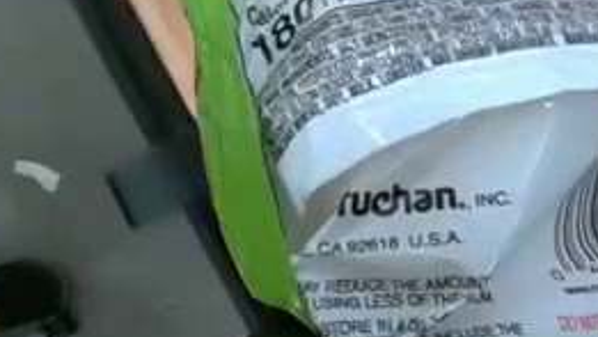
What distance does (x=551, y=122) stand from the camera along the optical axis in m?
0.083

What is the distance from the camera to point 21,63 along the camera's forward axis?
1.185 meters

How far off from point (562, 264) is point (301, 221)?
1.31 inches

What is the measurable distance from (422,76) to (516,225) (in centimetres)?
2.0

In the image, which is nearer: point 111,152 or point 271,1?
point 271,1

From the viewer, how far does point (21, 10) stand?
1177 mm

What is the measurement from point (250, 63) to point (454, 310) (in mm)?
37

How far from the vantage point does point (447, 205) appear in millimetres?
83

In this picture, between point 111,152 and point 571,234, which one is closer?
point 571,234

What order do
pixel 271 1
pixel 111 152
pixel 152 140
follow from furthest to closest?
pixel 111 152, pixel 152 140, pixel 271 1

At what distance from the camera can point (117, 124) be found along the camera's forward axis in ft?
3.835

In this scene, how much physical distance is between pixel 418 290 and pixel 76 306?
120.7 centimetres

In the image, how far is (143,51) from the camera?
0.290 meters

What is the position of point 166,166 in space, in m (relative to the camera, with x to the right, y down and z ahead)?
(-0.051, -0.001, 0.285)

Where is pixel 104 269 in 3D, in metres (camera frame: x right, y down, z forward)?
(-0.318, 0.165, 1.193)

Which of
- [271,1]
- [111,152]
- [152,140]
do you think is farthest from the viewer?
[111,152]

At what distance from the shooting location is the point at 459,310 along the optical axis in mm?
86

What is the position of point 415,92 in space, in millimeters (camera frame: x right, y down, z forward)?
(12, -8, 80)

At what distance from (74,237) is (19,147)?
6.77 inches

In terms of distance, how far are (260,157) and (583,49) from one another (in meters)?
0.038

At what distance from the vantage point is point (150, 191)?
28.7cm

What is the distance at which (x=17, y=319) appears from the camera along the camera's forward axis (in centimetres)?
118.0
